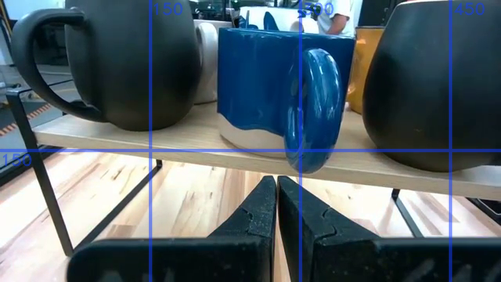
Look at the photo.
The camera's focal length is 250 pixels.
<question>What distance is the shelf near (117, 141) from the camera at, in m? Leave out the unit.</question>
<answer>0.211</answer>
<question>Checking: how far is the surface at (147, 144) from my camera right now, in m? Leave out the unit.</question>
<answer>0.206</answer>
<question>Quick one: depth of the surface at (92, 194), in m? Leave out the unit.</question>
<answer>0.381</answer>
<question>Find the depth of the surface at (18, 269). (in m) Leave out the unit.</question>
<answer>0.262</answer>
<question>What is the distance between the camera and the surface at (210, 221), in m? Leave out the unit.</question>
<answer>0.345</answer>
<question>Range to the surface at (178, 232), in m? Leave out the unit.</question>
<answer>0.324</answer>
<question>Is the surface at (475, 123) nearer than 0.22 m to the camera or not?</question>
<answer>yep</answer>
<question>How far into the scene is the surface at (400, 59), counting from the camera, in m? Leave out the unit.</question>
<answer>0.163</answer>
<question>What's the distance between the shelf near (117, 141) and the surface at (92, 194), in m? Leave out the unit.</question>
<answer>0.227</answer>
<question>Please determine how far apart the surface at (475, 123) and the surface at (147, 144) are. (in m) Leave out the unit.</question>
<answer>0.225</answer>
